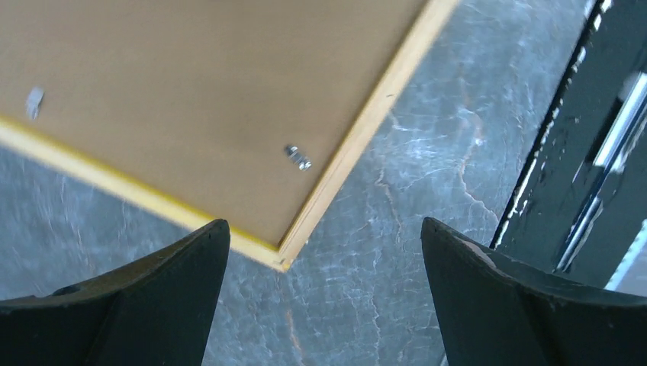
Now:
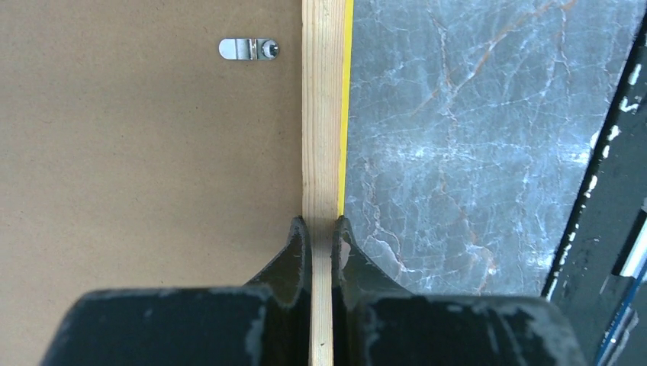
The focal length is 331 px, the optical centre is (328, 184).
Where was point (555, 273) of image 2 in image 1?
[536, 153]
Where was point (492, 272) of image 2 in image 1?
[478, 143]
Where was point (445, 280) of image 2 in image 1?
[434, 146]
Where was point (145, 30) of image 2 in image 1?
out of view
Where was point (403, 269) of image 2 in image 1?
[396, 126]
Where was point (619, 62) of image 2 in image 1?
out of view
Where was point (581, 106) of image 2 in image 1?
out of view
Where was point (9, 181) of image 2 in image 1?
out of view
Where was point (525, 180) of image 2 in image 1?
[521, 42]
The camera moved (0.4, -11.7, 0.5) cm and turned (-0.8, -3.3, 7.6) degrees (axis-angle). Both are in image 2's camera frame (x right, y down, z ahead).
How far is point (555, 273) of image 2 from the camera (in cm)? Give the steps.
In image 1: (536, 153)
Lens distortion: small
With the camera's turn undone = (536, 153) rotated by (0.8, 3.3, -7.6) degrees = (557, 117)
Disparity in y = 117 - 273 = -156 px
Pixels from centre = 117 - 184 = -67 px
Depth = (focal length × move down - pixels from centre × move ahead) / disparity = (331 × (-11.7) - (-67) × 0.5) / (-156) = (-3872.7 - (-33.5)) / (-156) = -3839.2 / (-156) = 24.6 cm
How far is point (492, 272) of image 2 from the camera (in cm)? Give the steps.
In image 1: (478, 143)
Lens distortion: small
With the camera's turn undone = (478, 143) rotated by (0.8, 3.3, -7.6) degrees = (495, 116)
Disparity in y = 116 - 272 = -156 px
Pixels from centre = 116 - 184 = -68 px
Depth = (focal length × move down - pixels from centre × move ahead) / disparity = (331 × (-11.7) - (-68) × 0.5) / (-156) = (-3872.7 - (-34)) / (-156) = -3838.7 / (-156) = 24.6 cm
